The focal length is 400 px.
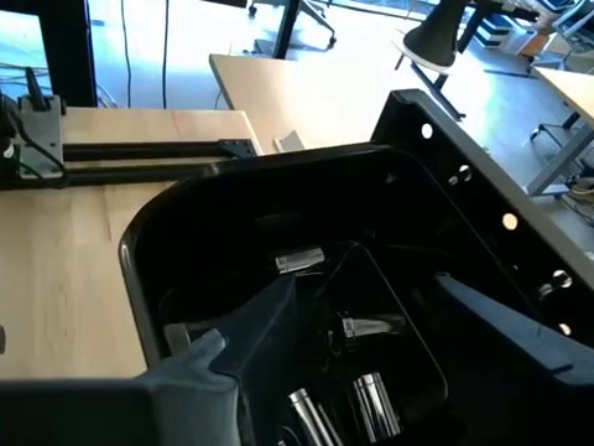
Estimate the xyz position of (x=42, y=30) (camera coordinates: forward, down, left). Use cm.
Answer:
(78.3, -36.0, 47.3)

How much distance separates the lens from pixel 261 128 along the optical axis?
95.4cm

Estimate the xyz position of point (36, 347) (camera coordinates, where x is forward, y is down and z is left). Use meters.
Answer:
(0.459, 0.137, 0.285)

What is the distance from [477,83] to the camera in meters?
3.303

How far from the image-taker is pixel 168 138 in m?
0.717

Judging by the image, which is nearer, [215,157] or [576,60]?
[215,157]

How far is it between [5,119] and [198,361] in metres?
0.565

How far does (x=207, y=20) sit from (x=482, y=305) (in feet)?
10.009

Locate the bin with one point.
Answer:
(172,236)

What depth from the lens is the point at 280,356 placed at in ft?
0.275

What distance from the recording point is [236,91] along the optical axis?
1032 mm

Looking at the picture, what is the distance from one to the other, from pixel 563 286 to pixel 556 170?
2.622 metres

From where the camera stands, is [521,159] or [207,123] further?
[521,159]

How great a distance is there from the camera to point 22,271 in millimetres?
511

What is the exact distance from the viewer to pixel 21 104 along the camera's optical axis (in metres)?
0.655

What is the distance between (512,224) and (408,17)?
4159 millimetres

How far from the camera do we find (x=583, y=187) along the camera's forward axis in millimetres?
2616

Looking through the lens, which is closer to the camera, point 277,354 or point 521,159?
point 277,354
